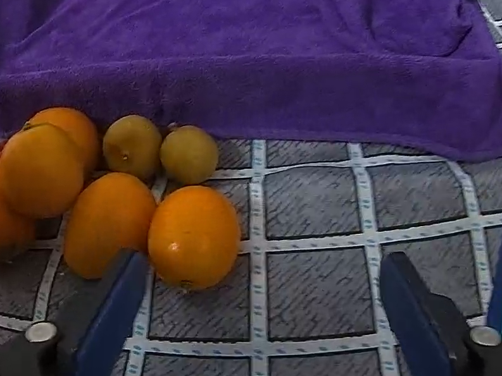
Considering only width, is the larger orange near <195, 227> too wide to pass between fingers opened to 1.3 centimeters?
yes
Can you tell me if the purple towel near <308, 28> is right or left of the larger orange near <195, 227> in this shot?
right
To get the purple towel near <308, 28> onto the larger orange near <195, 227>, is the required image direction down or up?
down
